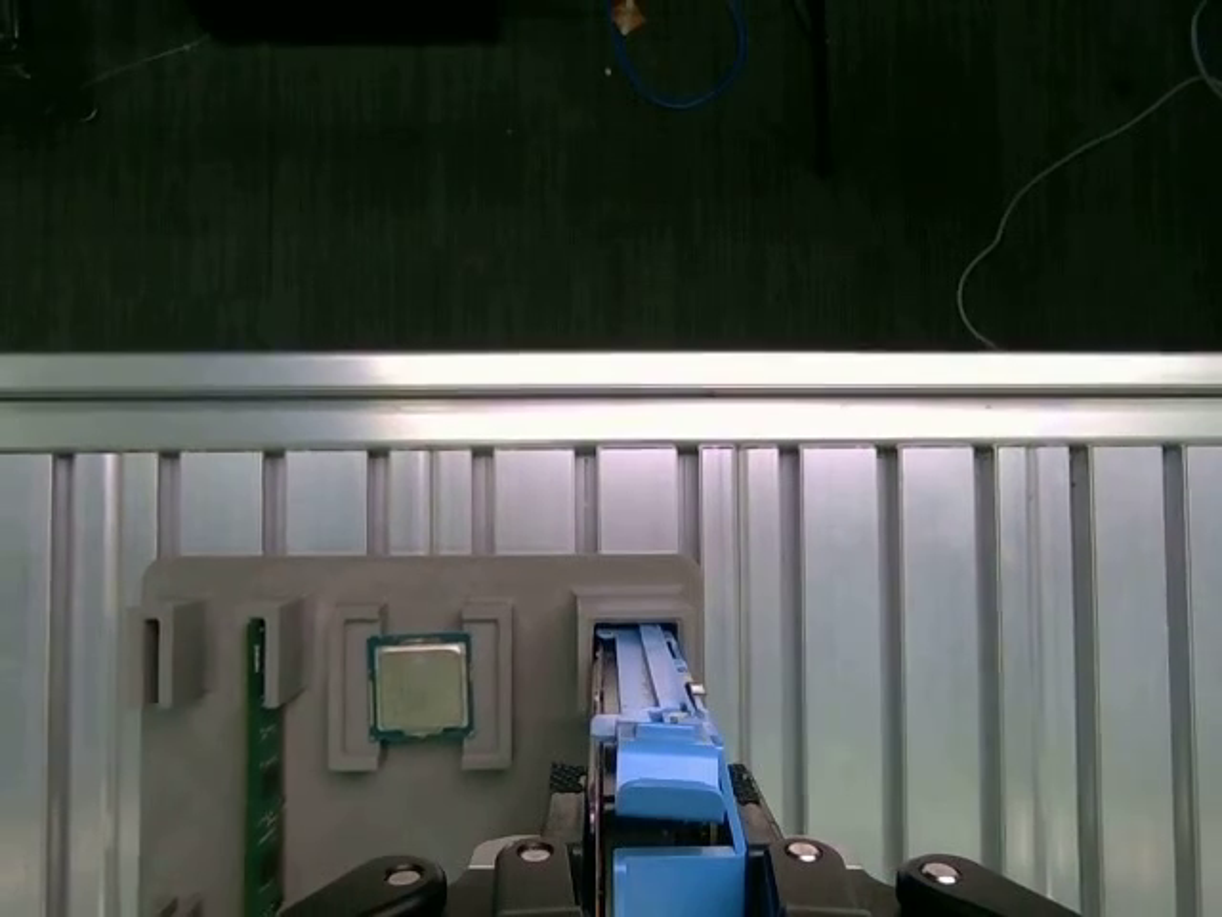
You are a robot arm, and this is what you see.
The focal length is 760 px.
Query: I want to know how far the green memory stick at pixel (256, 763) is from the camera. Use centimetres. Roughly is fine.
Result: 26 centimetres
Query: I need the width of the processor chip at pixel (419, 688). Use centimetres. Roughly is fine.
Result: 3 centimetres
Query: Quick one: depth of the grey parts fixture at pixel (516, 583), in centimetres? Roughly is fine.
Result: 28 centimetres
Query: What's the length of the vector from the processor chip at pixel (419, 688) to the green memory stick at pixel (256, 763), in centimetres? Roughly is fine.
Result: 6 centimetres
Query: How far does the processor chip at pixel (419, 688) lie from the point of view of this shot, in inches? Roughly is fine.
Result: 10 inches
